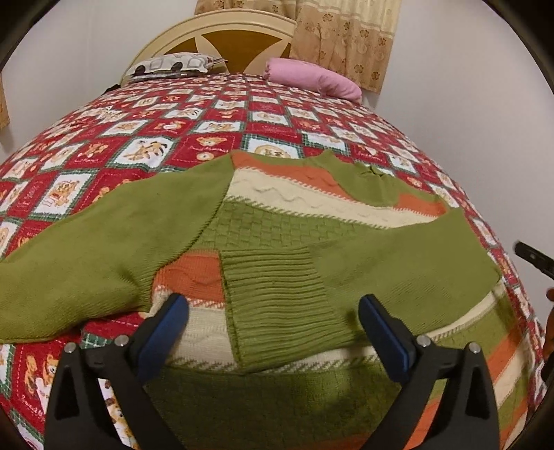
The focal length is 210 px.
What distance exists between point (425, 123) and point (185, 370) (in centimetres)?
188.7

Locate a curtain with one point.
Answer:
(346, 35)

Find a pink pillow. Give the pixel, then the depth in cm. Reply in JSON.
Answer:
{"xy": [311, 76], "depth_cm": 85.5}

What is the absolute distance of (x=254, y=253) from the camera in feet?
0.449

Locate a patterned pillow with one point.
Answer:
(172, 64)

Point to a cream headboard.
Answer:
(221,31)

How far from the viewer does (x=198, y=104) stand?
0.430 m

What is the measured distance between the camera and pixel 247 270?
0.416ft

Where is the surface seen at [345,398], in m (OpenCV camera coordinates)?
(0.040, 0.086, 0.082)

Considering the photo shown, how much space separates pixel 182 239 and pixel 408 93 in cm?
202.1

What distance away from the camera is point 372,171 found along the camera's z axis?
0.274 meters

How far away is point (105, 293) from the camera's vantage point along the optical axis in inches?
3.70

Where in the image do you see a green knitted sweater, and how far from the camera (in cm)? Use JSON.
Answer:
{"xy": [262, 221], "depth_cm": 16.3}

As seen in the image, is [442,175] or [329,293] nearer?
[329,293]

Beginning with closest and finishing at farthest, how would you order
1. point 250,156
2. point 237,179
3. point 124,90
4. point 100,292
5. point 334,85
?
point 100,292
point 237,179
point 250,156
point 124,90
point 334,85

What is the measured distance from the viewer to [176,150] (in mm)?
247

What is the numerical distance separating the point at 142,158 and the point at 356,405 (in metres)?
0.322

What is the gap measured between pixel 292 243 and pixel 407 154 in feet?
1.721

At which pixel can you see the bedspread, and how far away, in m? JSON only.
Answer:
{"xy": [207, 138], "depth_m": 0.276}

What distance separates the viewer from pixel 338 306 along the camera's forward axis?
0.123 meters

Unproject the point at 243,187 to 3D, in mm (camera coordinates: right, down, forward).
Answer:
(-23, -42, 178)

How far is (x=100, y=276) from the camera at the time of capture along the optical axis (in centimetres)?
9.9

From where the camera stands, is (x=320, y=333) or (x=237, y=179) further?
(x=237, y=179)
